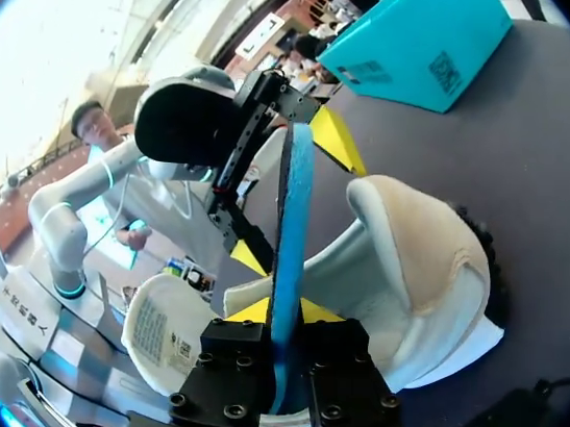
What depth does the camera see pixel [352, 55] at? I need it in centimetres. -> Pixel [352, 55] sits about 27.2 cm away.
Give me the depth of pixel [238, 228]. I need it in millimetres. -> Depth: 169 mm.
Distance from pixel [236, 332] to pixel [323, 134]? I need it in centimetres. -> Best guess: 10.3 cm.
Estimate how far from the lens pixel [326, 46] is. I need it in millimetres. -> The depth is 1352 mm.
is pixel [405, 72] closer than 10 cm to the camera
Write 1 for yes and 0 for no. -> 0
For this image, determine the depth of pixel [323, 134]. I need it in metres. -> Estimated at 0.112 m.
